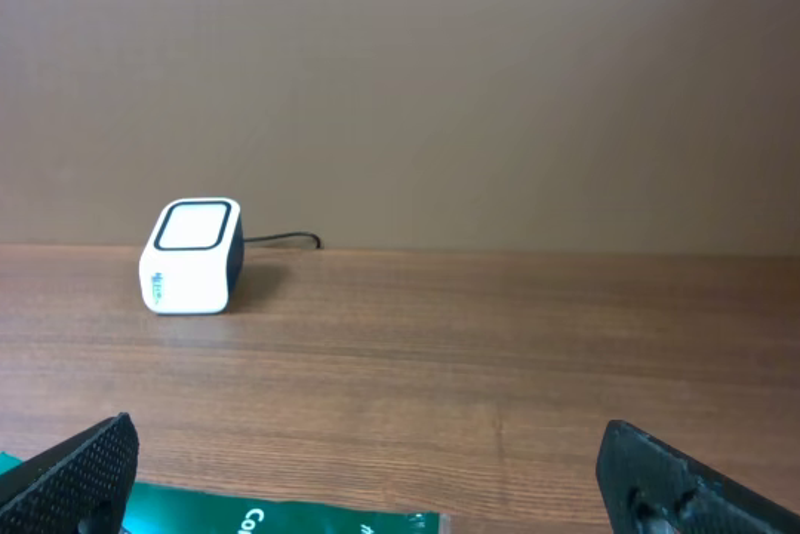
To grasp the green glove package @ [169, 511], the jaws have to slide left.
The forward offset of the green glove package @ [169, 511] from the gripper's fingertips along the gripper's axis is 12.2 centimeters.
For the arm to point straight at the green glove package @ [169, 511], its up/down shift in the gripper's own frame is 17.6 centimeters down.
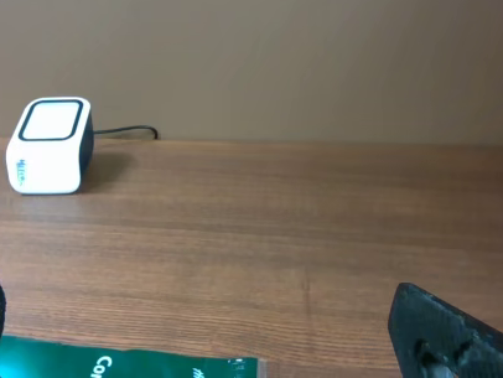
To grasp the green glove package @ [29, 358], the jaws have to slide left.
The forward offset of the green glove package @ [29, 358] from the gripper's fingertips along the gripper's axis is 12.2 centimeters.
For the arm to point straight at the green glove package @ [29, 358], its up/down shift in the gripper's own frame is 17.5 centimeters down.
